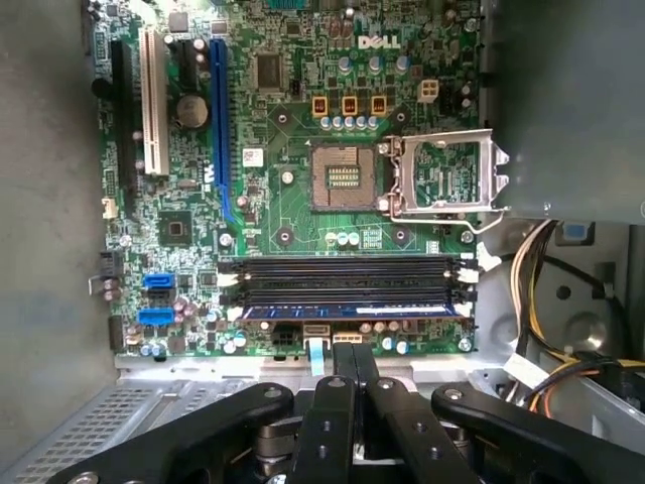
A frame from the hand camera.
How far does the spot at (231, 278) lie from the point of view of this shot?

Its depth is about 0.247 m.

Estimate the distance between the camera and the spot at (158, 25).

Close to 0.247 m.

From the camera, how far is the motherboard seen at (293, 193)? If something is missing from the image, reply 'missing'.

Roughly 0.258 m from the viewpoint.

